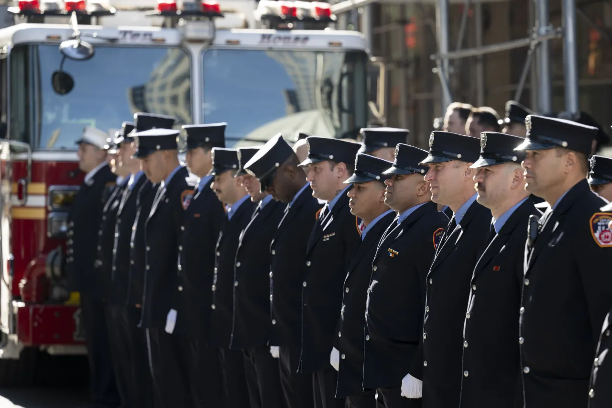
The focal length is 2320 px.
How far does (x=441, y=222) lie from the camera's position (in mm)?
9672

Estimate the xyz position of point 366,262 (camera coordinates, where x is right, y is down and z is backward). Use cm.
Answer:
(26, 25, -1005)

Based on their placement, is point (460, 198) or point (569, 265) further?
point (460, 198)

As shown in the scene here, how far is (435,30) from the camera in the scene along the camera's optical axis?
3441cm

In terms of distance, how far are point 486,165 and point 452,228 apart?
75 cm

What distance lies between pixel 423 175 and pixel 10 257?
8.36 m

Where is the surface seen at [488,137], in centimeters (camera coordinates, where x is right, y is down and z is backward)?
(66, -24, -836)

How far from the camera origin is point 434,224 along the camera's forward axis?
9.63m

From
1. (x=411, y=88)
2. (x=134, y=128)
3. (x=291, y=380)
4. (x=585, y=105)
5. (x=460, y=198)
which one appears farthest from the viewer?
(x=411, y=88)

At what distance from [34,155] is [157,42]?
138 cm

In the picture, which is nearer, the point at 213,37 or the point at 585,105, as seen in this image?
the point at 213,37

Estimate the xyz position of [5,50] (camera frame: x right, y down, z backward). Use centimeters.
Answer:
(-227, -116, -1752)

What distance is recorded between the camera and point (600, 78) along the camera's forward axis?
95.2 feet

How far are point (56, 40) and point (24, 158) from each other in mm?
918

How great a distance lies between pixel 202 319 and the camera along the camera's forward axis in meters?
13.9

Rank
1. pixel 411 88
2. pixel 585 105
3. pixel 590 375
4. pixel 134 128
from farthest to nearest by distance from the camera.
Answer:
pixel 411 88 → pixel 585 105 → pixel 134 128 → pixel 590 375

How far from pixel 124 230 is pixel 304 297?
17.0 ft

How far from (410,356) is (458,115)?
272 inches

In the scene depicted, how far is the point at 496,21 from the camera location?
32.2m

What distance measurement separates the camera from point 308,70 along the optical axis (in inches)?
716

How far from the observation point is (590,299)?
7301 millimetres

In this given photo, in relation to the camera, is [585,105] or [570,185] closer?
[570,185]

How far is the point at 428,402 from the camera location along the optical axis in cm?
880
